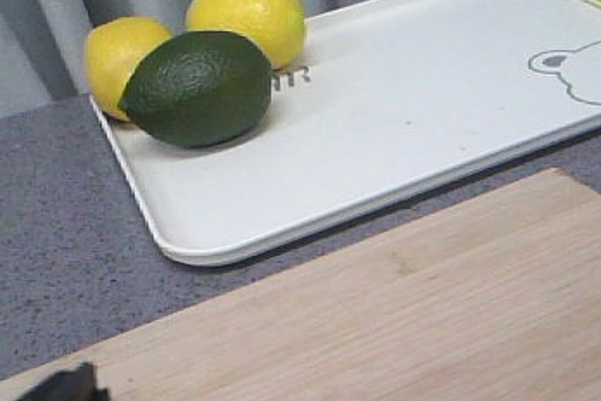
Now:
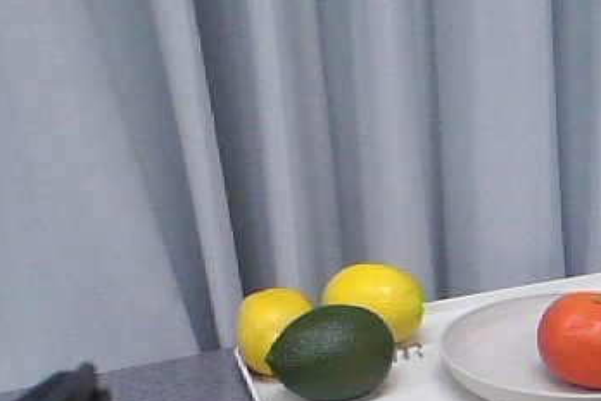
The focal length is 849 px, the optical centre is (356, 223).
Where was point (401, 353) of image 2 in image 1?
[285, 79]
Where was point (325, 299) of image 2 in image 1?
[187, 24]
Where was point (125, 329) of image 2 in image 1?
out of view
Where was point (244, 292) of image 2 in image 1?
[92, 24]
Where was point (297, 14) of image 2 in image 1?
out of view
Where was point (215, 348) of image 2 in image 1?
[70, 94]
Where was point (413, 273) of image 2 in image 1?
out of view
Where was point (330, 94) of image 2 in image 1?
out of view
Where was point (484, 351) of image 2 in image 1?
[378, 68]
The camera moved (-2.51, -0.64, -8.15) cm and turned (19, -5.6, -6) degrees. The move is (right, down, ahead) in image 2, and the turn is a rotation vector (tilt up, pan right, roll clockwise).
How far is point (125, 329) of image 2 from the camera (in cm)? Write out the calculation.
In image 1: out of view, so can't triangulate
Estimated depth ~ 66.4 cm
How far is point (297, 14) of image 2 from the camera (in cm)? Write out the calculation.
In image 1: out of view, so can't triangulate
Estimated depth ~ 69.5 cm
